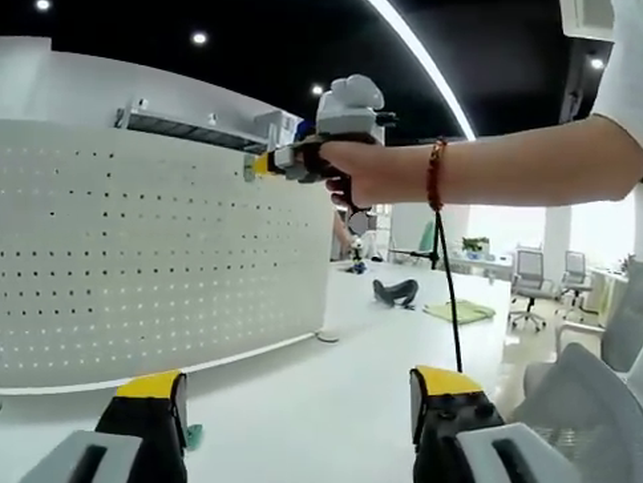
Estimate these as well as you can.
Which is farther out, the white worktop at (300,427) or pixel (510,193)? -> white worktop at (300,427)
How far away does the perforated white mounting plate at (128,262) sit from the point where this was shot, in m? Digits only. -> 0.314
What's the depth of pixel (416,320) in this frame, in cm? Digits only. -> 81.0
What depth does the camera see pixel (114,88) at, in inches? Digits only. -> 73.7
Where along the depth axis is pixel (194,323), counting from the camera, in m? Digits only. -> 0.404
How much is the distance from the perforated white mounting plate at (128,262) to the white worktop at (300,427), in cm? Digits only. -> 32.0
